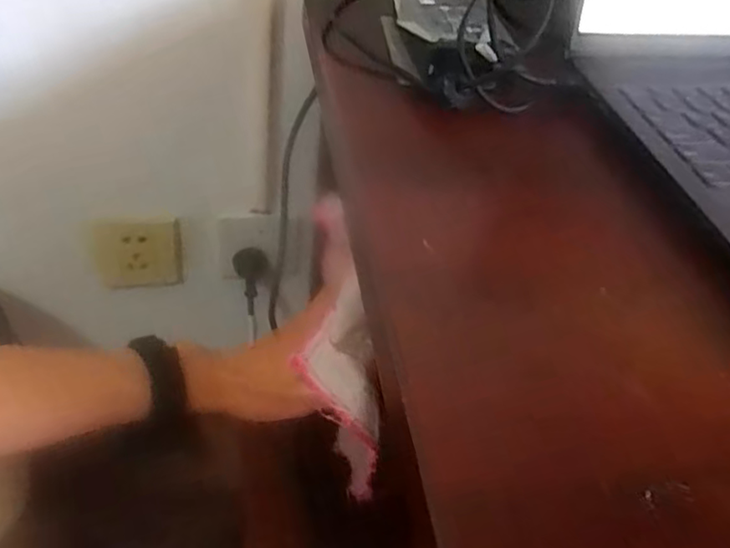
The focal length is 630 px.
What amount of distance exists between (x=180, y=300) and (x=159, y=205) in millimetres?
125

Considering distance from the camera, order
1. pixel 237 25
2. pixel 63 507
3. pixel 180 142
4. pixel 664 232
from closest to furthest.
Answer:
pixel 664 232 < pixel 237 25 < pixel 180 142 < pixel 63 507

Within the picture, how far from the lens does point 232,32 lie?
0.541 meters

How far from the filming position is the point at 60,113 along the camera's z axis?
1.891 feet

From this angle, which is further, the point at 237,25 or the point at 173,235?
the point at 173,235

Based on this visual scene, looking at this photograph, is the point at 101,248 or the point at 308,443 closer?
the point at 101,248

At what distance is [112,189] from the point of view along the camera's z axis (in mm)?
623

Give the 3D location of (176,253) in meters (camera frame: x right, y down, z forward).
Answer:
(-0.205, -0.023, 0.679)

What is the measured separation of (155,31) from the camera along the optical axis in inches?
20.99

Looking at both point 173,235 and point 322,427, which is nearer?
point 173,235

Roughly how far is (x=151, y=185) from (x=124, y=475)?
1.308 ft

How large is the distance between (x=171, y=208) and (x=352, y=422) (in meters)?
0.360

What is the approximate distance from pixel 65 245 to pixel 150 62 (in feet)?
0.723

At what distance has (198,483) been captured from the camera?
0.797m

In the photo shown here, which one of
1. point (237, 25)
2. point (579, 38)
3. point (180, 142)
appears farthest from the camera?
point (180, 142)

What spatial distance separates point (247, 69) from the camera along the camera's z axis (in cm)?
56.7

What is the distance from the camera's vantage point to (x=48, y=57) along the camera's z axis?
0.546 metres

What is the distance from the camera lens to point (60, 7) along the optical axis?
51.5 centimetres

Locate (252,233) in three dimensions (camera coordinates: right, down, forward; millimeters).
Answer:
(-121, -44, 674)

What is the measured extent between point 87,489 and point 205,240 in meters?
0.371

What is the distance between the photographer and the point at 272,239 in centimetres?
68.1

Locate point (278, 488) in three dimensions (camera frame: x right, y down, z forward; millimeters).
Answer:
(-109, 269, 785)

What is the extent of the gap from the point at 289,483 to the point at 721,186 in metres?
0.621
